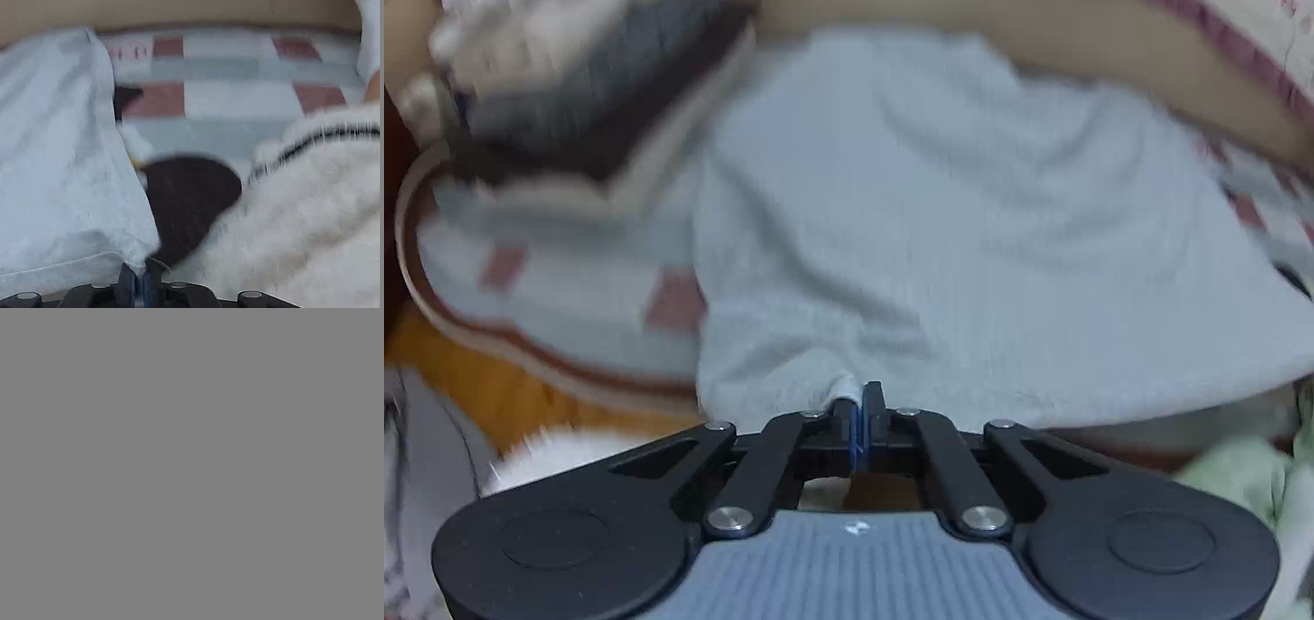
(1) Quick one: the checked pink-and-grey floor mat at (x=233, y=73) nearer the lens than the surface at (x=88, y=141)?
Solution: no
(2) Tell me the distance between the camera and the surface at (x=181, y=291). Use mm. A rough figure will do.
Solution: about 90 mm
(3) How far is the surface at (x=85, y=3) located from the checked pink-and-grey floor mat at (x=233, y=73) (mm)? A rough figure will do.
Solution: about 264 mm
